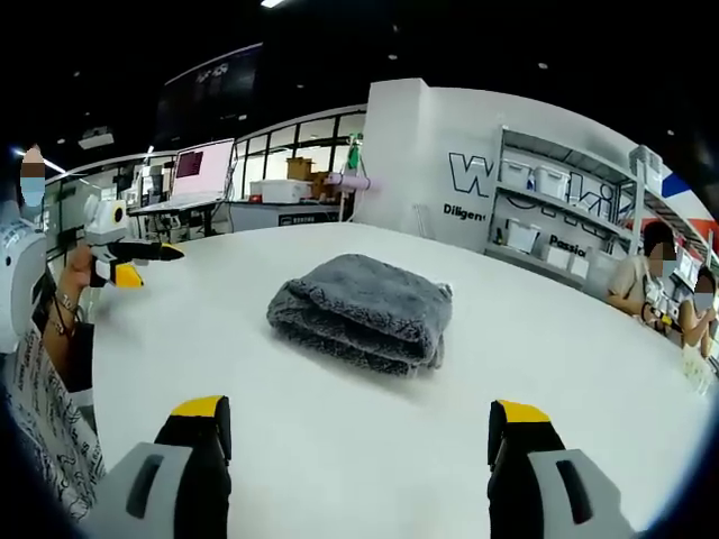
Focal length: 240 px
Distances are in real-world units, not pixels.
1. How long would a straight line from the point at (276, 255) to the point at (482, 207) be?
250 cm
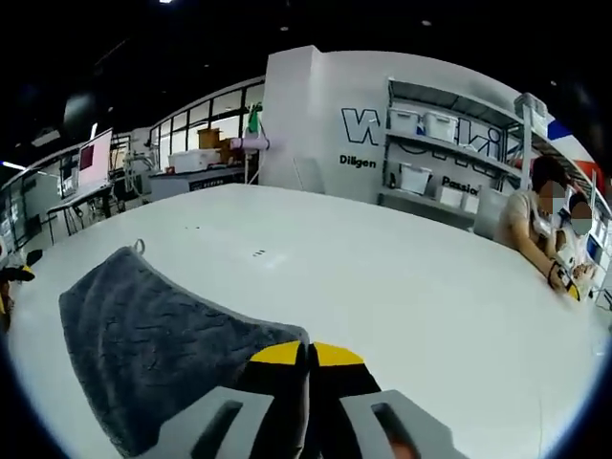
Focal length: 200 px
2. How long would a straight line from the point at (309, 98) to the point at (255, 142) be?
91 cm
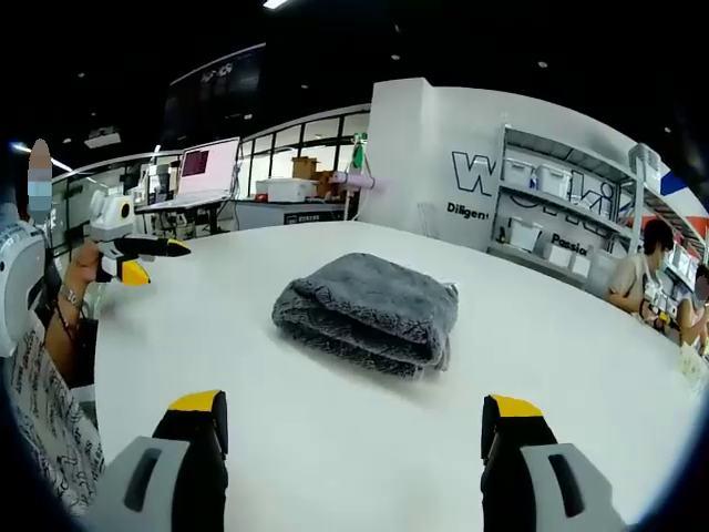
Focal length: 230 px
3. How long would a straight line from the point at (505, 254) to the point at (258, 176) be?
571 cm
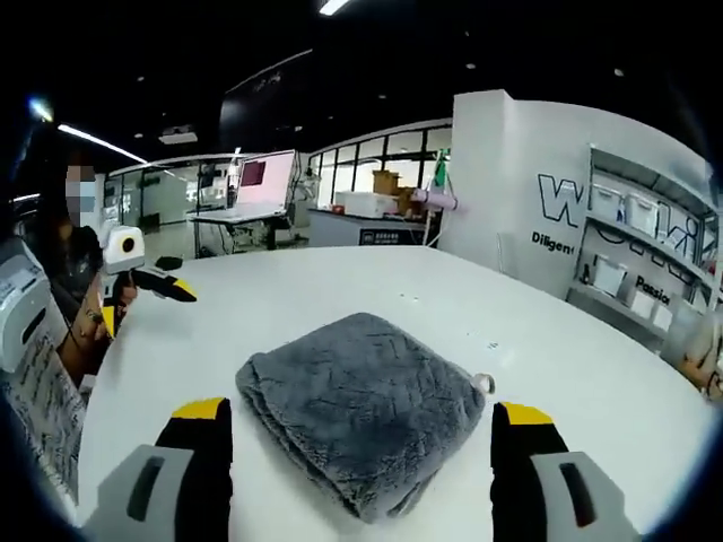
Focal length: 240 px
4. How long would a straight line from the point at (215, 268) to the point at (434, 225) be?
261 cm
